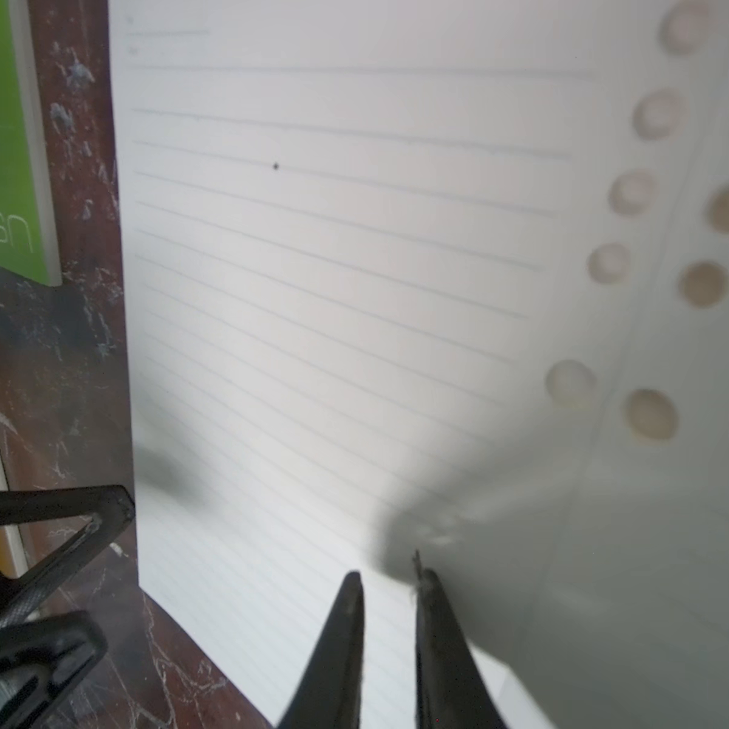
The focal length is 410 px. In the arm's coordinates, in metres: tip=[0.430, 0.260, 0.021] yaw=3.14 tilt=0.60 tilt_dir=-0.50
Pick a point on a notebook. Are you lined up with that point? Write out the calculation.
Notebook: at (553, 271)
Where the gripper would land if it went straight down: (403, 576)
Offset right in the image ≈ 0.031 m
Offset up in the image ≈ 0.068 m
Image right, in the arm's axes = (cos(yaw), sin(yaw)) = (cos(3.14), sin(3.14)) = (-1.000, 0.002)
Image up, in the arm's axes = (-sin(yaw), cos(yaw)) = (-0.002, -1.000)
Move = offset right × image right + offset up × image up = 0.031 × (-1.000, 0.002) + 0.068 × (-0.002, -1.000) = (-0.031, -0.068) m
Target = tip + move = (0.430, 0.260) + (-0.031, -0.068) = (0.399, 0.192) m
Length of the move = √((-0.031)² + (-0.068)²) = 0.075 m
Lined up (within 0.02 m)? 0.075 ≥ 0.02, so no
